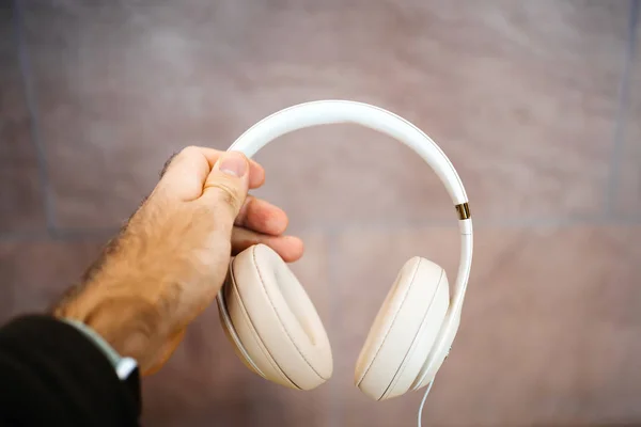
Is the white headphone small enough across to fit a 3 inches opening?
No
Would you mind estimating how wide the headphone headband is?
5.9 inches
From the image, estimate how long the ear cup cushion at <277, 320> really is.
3.7 inches
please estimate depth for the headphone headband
12.9 inches
